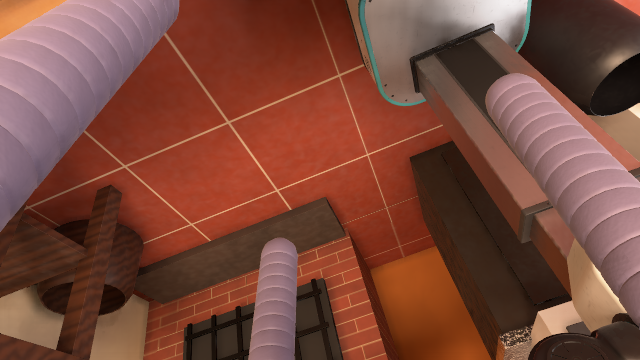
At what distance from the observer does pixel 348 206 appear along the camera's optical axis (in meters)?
2.076

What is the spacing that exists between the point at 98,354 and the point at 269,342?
2.211 meters

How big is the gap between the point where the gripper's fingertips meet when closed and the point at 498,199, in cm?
84.7

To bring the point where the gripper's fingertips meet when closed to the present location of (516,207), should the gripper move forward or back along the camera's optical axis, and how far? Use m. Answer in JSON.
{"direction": "forward", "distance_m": 0.641}

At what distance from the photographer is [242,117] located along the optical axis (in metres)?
1.500

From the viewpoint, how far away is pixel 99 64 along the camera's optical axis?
2.53 inches

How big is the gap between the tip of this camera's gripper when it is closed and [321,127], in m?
1.497

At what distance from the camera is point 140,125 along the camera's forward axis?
1.431 m

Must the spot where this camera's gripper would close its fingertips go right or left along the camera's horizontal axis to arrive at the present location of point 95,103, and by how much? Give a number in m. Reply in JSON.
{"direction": "left", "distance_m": 0.037}

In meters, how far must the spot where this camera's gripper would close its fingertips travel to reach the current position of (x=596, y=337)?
0.513

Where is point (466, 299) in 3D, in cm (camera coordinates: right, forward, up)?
(71.9, 183.6, -58.6)

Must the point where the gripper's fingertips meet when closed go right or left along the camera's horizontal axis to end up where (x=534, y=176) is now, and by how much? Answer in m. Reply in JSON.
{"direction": "right", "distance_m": 0.058}

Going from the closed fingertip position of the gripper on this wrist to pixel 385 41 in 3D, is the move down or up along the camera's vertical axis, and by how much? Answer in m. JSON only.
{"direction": "up", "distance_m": 0.386}

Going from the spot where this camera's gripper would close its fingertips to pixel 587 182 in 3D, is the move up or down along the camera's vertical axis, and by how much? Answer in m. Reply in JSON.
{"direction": "down", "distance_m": 0.019}

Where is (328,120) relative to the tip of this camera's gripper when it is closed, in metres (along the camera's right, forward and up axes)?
(0.037, 1.462, 0.236)

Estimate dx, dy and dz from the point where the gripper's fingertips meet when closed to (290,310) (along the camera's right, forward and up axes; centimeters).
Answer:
(-1.1, 0.8, -7.0)

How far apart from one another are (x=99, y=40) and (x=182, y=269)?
7.313ft

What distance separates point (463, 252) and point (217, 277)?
1430mm

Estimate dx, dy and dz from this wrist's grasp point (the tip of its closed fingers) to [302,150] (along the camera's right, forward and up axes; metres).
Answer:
(-0.079, 1.558, 0.115)

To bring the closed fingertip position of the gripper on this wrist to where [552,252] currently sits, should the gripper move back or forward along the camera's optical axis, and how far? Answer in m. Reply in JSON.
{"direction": "forward", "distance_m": 0.589}
